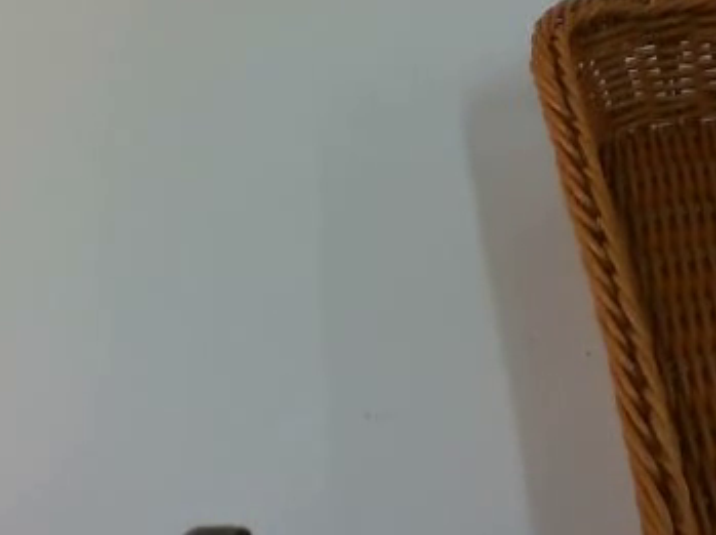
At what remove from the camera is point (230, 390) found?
475 millimetres

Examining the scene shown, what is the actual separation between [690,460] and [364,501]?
0.371 feet

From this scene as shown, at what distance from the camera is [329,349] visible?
1.600ft

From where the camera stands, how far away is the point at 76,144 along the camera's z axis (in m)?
0.570

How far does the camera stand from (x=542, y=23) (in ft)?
1.686

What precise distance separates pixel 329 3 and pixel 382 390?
9.53 inches

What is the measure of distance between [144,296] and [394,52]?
0.184 m

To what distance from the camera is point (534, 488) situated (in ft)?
1.455

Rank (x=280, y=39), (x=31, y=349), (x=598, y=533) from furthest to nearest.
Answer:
(x=280, y=39) → (x=31, y=349) → (x=598, y=533)

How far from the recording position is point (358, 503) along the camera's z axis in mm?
442

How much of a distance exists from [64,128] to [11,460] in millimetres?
182

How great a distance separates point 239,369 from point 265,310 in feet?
0.101

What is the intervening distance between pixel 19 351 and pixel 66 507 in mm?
77

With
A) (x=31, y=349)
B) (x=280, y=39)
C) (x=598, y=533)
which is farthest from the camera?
(x=280, y=39)

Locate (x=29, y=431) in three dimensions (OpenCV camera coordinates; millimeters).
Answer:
(-123, 61, 465)

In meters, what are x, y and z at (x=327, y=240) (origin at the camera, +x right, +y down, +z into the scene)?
(-0.013, -0.011, 0.525)

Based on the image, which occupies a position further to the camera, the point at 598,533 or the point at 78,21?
the point at 78,21

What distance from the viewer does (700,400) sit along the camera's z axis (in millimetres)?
457

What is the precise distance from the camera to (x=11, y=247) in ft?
1.732

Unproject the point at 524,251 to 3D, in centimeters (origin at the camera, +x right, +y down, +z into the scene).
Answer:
(6.8, -0.7, 51.8)

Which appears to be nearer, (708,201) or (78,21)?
(708,201)

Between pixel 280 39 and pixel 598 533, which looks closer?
pixel 598 533

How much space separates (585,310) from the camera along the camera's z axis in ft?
1.627
